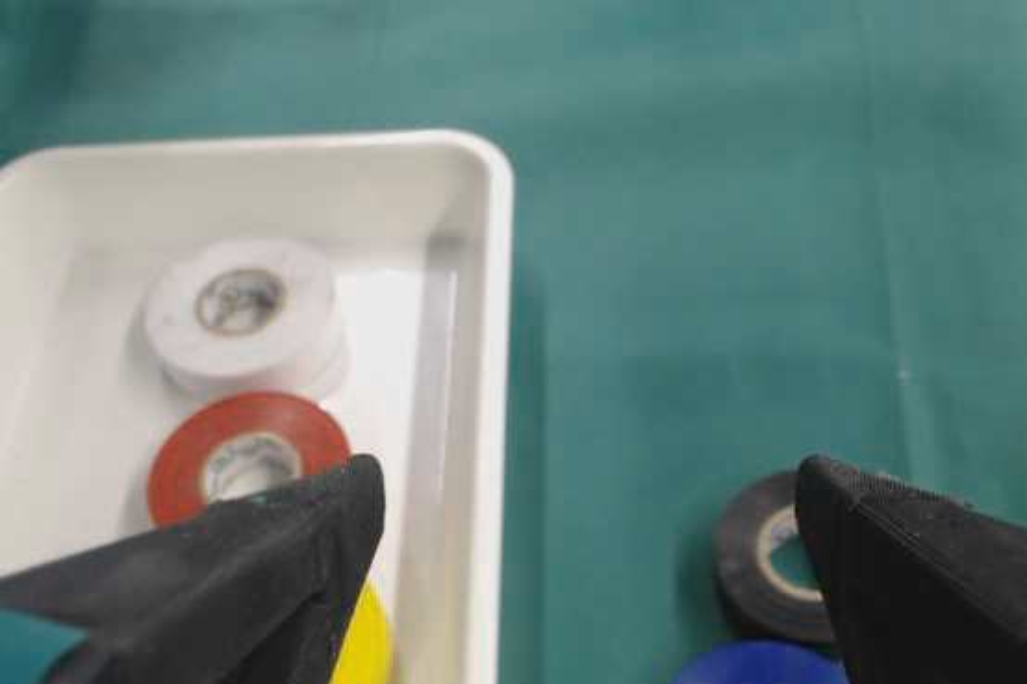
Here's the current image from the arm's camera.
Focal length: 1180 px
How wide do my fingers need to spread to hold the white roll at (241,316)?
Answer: approximately 79 millimeters
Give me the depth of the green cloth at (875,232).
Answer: approximately 516 millimeters
